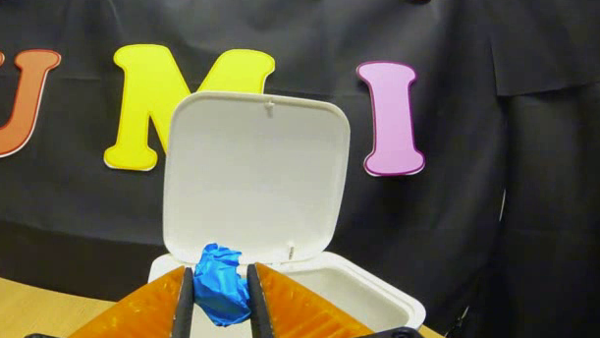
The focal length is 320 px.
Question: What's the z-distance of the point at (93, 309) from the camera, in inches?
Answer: Approximately 17.8 inches.

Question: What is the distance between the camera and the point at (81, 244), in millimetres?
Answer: Approximately 475 millimetres.

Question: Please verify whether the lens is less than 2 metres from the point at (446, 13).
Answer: Yes.

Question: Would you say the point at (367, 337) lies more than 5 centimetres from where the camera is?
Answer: Yes.

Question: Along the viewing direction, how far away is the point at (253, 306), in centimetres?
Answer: Approximately 11.5 centimetres.

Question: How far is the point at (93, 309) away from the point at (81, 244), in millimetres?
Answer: Approximately 153 millimetres.

